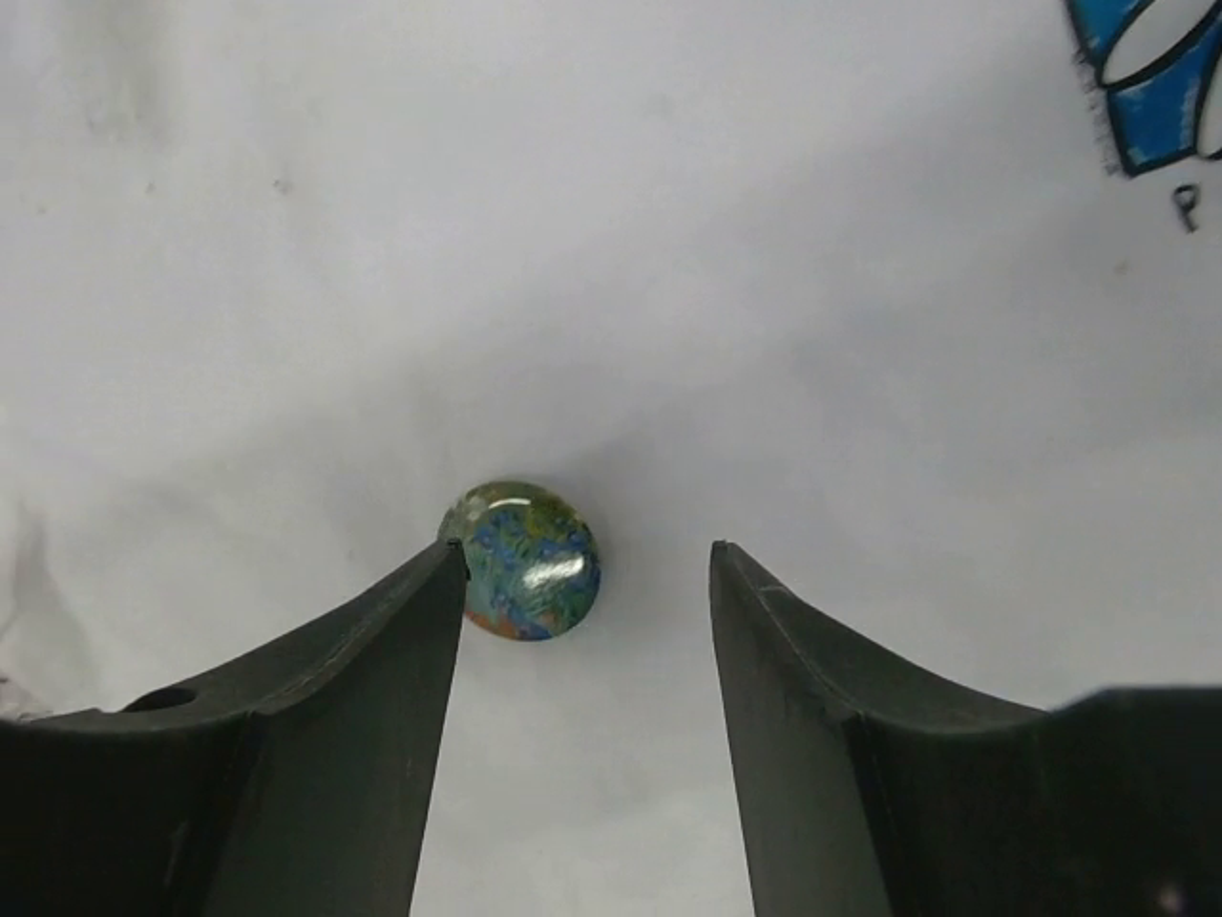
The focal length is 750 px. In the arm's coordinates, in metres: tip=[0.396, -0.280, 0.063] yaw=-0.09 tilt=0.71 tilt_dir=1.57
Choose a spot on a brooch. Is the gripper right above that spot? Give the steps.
Brooch: pixel (520, 558)
Where the gripper would land: (603, 516)
Gap right in the picture ≈ -0.021 m
Gap up in the picture ≈ -0.011 m
Picture right, in the arm's axes = (cos(yaw), sin(yaw)) = (cos(-0.09), sin(-0.09)) = (0.996, -0.090)
Picture up, in the arm's axes = (-sin(yaw), cos(yaw)) = (0.090, 0.996)
Move = gap right × picture right + gap up × picture up = -0.021 × (0.996, -0.090) + (-0.011) × (0.090, 0.996) = (-0.022, -0.009) m
Goal = tip + move = (0.396, -0.280) + (-0.022, -0.009) = (0.374, -0.289) m
Length of the move = √((-0.022)² + (-0.009)²) = 0.024 m
Lined up (within 0.02 m)? 0.024 ≥ 0.02, so no
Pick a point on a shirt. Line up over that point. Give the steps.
Shirt: pixel (764, 287)
Where the gripper would land: (603, 516)
Gap right in the picture ≈ 0.038 m
Gap up in the picture ≈ 0.055 m
Picture right, in the arm's axes = (cos(yaw), sin(yaw)) = (cos(-0.09), sin(-0.09)) = (0.996, -0.090)
Picture up, in the arm's axes = (-sin(yaw), cos(yaw)) = (0.090, 0.996)
Move = gap right × picture right + gap up × picture up = 0.038 × (0.996, -0.090) + 0.055 × (0.090, 0.996) = (0.043, 0.051) m
Goal = tip + move = (0.396, -0.280) + (0.043, 0.051) = (0.439, -0.229) m
Length of the move = √(0.043² + 0.051²) = 0.067 m
Lined up to begin with (within 0.02 m)? 0.067 ≥ 0.02, so no
